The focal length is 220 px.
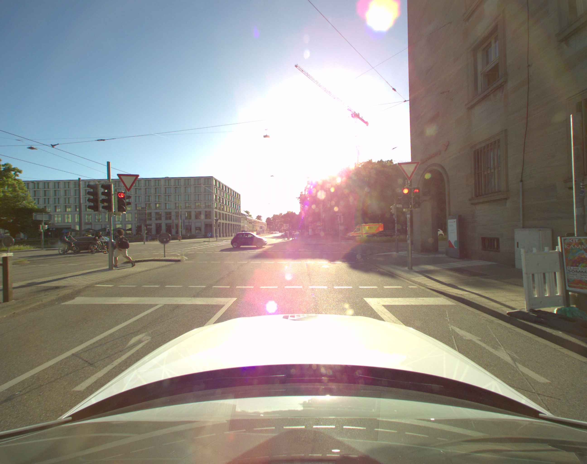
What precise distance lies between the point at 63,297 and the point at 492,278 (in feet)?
36.9

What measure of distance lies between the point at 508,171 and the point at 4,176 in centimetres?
6981

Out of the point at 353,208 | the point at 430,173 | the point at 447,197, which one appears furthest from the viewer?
the point at 353,208

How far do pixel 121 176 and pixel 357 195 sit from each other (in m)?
41.0

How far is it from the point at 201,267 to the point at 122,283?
3.20m

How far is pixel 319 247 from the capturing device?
20.4 meters

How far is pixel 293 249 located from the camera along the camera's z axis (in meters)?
19.2

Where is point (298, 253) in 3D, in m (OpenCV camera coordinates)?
(0.05, 1.63, 16.03)

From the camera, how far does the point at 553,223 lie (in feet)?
21.2

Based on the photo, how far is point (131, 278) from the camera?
24.5 ft

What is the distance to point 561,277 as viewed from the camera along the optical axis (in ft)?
11.9

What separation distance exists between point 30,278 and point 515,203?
701 inches

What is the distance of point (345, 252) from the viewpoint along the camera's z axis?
1578 cm

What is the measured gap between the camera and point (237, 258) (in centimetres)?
1289

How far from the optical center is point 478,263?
8416 millimetres

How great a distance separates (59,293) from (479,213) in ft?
46.2

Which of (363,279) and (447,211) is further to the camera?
(447,211)

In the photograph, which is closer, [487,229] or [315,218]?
[487,229]

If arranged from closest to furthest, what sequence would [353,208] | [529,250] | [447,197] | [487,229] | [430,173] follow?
1. [529,250]
2. [487,229]
3. [447,197]
4. [430,173]
5. [353,208]

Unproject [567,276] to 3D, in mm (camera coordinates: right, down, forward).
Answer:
(4416, 741, 3592)

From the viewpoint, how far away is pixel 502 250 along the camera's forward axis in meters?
8.10

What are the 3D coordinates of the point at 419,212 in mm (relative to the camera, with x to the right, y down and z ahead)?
(7579, -1124, 13633)

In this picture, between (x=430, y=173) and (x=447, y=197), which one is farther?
(x=430, y=173)
